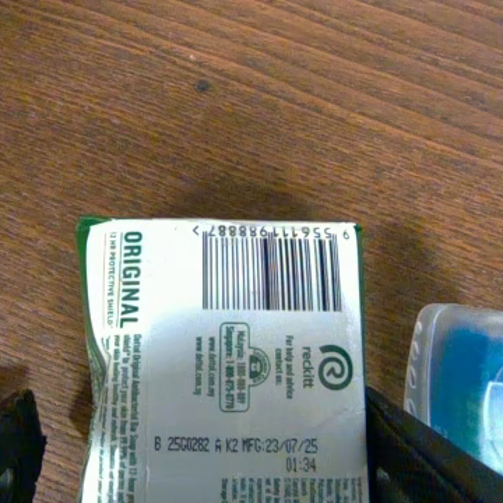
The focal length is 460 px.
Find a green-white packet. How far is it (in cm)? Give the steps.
Pixel: (222, 299)
Edges: (89, 360), (362, 358)
Apparent size = √((362 - 89)² + (360 - 358)²) = 273 px
Real size ≈ 5.1 cm
Distance from the camera = focal length · real size / apparent size = 460 · 5.1 / 273 = 8.6 cm
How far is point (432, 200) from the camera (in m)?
0.118
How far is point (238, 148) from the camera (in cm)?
12.2
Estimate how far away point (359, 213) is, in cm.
11.8
